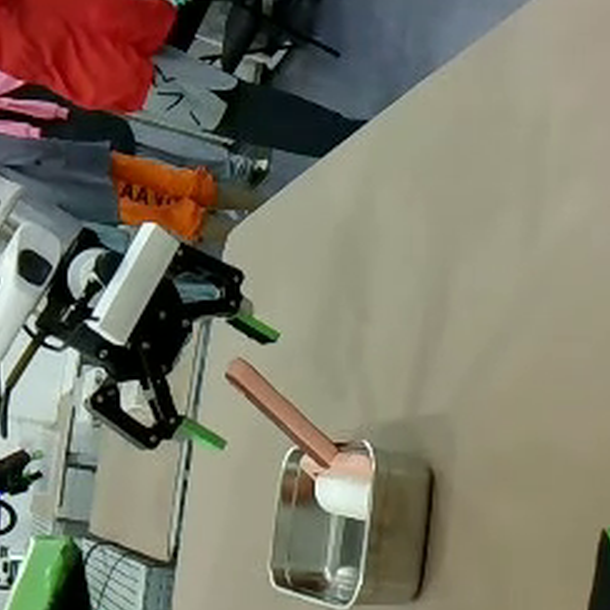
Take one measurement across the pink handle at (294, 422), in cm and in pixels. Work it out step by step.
Actual span: about 10.6 cm
Opposite edges: (231, 364), (334, 459)
Apparent span = sqrt((334 - 231)^2 + (459 - 364)^2) = 140 px
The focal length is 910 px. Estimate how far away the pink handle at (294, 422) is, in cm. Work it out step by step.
Distance from the camera = focal length * actual span / apparent span = 910 * 10.6 / 140 = 68.9 cm
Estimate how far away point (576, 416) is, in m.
0.533
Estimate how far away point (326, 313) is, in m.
0.922
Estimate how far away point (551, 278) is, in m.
0.586
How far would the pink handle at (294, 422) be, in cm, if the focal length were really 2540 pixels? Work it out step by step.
Distance from the camera = focal length * actual span / apparent span = 2540 * 10.6 / 140 = 192.3 cm
